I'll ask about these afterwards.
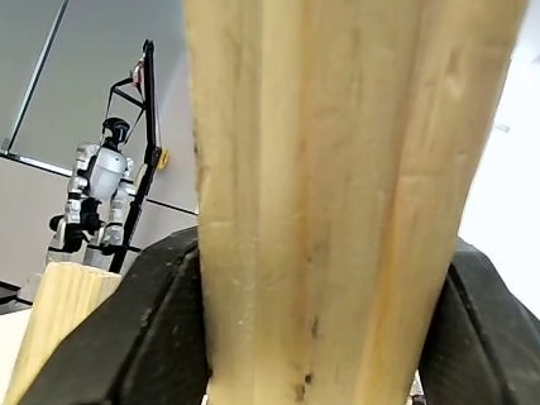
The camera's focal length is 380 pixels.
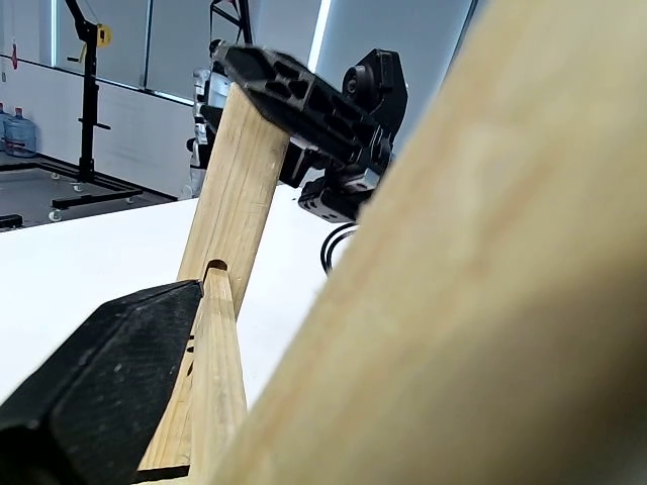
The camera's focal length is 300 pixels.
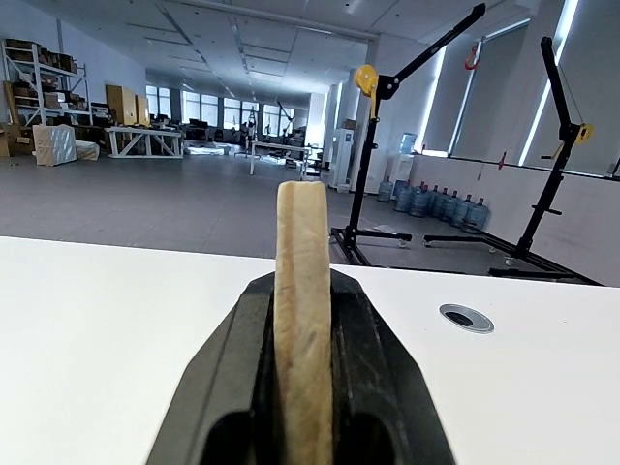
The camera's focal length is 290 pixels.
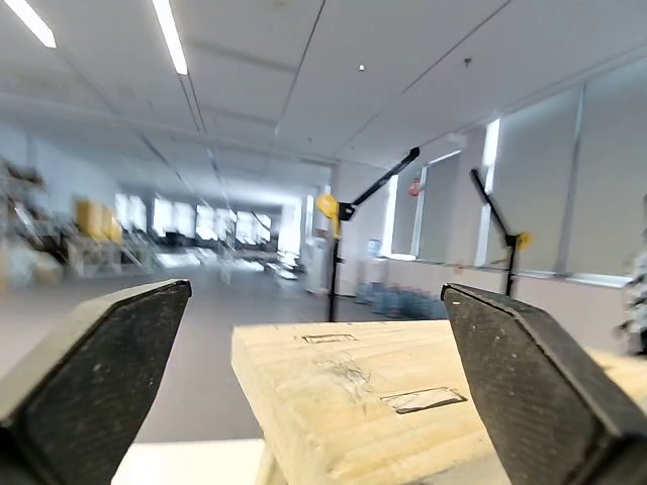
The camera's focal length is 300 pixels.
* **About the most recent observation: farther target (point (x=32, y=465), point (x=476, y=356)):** point (x=476, y=356)
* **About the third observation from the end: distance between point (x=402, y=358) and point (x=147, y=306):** 5.6 centimeters
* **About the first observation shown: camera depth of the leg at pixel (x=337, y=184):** 5.6 centimeters
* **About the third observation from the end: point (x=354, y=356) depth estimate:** 6.1 centimeters
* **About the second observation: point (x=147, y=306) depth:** 7.0 centimeters
